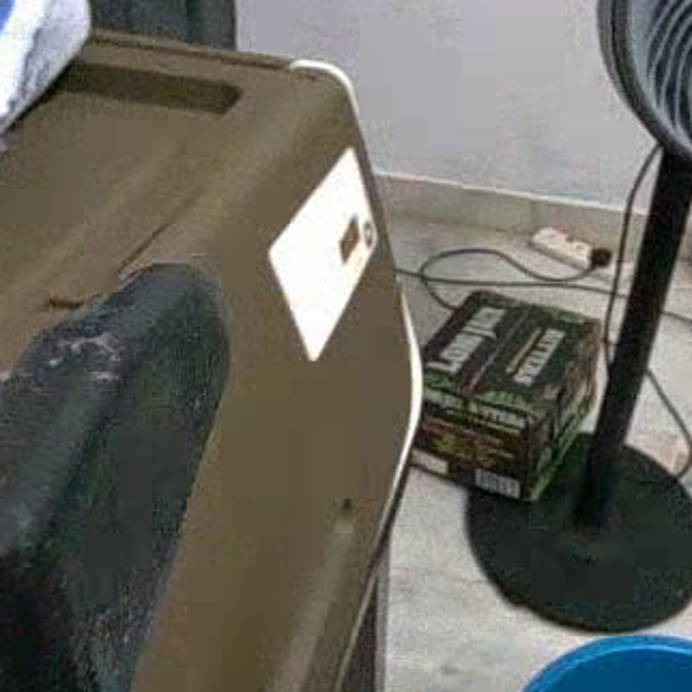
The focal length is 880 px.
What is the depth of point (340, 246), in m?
0.365
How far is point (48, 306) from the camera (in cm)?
24.3
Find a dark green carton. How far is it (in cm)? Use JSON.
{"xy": [508, 394], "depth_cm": 102.1}
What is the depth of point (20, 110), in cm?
33.7
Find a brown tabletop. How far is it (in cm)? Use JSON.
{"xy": [84, 205], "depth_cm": 29.8}
